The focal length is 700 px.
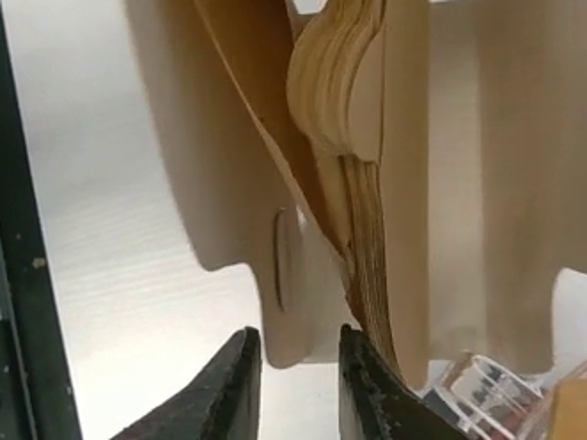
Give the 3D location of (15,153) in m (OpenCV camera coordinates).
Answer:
(-0.156, -0.037, 0.396)

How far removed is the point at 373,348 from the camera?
5.08 inches

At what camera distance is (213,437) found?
8.7 cm

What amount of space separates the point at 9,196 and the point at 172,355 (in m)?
0.13

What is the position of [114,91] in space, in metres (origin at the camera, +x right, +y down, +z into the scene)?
(-0.102, -0.073, 0.402)

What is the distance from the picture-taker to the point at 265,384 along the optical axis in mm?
364

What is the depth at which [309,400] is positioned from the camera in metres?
0.36

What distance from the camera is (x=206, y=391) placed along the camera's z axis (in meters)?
0.10

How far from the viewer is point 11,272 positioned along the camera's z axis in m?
0.38

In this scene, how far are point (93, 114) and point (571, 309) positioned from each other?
0.29 meters

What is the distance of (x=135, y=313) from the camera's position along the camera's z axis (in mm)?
373

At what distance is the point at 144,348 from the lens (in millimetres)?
369

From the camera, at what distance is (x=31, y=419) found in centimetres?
36.4

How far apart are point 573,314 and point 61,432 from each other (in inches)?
11.02

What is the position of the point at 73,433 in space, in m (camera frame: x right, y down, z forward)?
(-0.114, 0.112, 0.360)
